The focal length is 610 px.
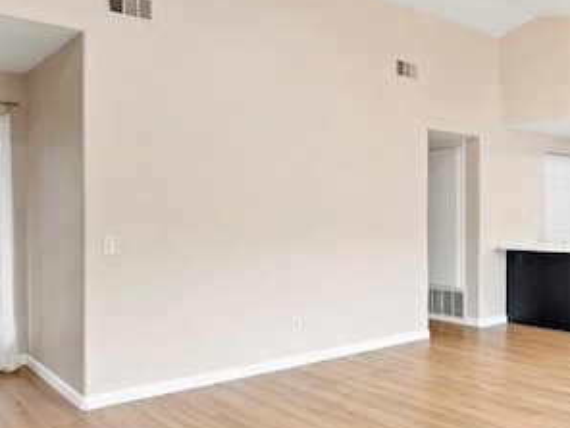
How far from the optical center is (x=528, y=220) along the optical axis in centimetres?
783

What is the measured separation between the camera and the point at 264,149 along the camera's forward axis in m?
5.28

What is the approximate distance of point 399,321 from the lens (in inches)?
250

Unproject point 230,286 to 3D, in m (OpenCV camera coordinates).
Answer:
(-0.45, 0.61, 5.05)

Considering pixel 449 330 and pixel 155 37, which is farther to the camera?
pixel 449 330

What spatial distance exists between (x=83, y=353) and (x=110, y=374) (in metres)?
0.25

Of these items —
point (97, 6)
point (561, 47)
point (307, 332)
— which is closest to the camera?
point (97, 6)

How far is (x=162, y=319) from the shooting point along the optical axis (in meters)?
4.70

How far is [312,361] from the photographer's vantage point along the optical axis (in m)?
5.56

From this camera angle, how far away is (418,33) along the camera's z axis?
21.4ft

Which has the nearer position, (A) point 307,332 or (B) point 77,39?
(B) point 77,39

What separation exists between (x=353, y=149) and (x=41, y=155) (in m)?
2.79

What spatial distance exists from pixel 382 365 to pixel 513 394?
126 cm

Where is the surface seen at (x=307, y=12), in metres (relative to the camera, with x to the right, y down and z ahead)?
(0.21, -1.79, 5.59)

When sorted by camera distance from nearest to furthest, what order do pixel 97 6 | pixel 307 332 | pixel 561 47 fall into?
pixel 97 6
pixel 307 332
pixel 561 47

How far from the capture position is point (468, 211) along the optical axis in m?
7.39

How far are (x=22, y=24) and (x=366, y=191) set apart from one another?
3.30 meters

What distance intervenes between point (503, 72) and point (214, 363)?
16.4 feet

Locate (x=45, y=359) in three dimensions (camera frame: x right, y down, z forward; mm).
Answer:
(-1997, 1225, 5125)

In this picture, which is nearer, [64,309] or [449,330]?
[64,309]

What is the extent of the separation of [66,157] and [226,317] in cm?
176

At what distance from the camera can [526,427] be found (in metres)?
3.80

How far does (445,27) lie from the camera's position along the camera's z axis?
6.82 meters
